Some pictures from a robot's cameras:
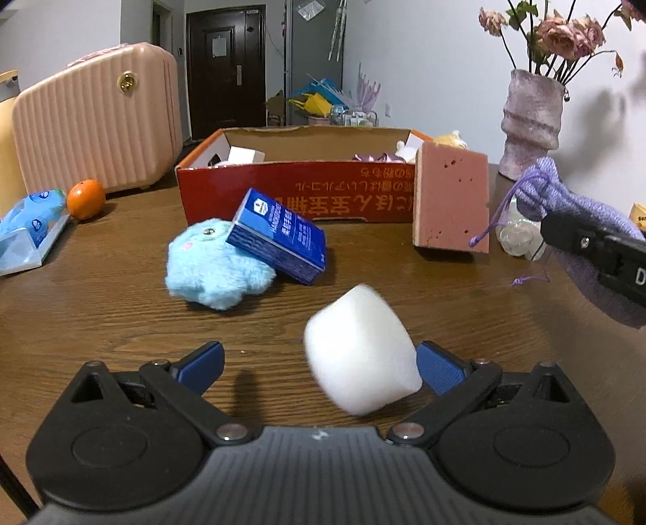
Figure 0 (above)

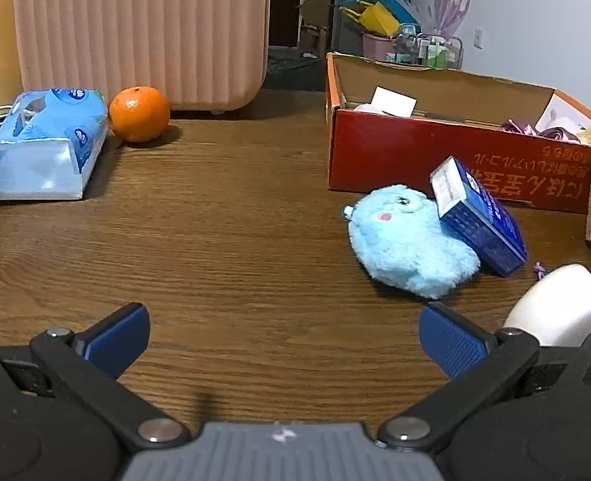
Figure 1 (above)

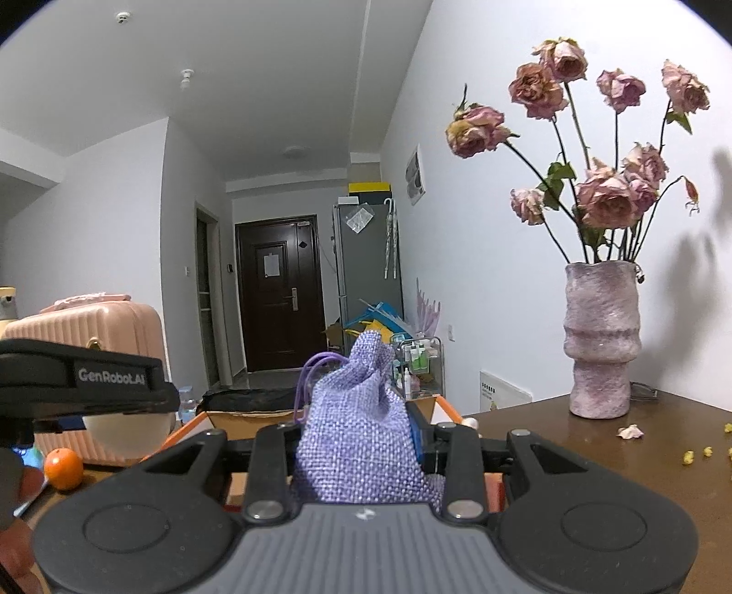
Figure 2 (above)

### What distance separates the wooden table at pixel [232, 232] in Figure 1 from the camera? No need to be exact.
approximately 294 millimeters

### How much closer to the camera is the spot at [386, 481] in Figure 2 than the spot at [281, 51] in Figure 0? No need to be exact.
3513 millimeters

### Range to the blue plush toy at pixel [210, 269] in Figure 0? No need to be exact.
approximately 198 millimeters

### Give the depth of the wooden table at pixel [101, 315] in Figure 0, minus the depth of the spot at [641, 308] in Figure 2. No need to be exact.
-339 millimeters

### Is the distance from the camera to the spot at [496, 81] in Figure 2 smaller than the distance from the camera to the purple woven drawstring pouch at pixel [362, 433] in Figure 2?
no

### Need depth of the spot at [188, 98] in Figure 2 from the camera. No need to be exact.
approximately 2019 millimeters

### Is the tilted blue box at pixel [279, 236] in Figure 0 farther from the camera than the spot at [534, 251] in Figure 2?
no

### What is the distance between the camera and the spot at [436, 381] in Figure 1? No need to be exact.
approximately 201 millimeters

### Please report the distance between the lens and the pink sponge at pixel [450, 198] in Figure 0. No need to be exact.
approximately 254 millimeters

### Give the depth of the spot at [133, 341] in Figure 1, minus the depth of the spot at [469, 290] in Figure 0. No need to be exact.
-108 millimeters

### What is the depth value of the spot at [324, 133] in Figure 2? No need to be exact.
approximately 3178 millimeters

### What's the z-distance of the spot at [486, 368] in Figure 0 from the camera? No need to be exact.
approximately 87 millimeters

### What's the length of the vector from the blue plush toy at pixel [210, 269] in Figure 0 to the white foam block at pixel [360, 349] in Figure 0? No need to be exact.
approximately 125 millimeters

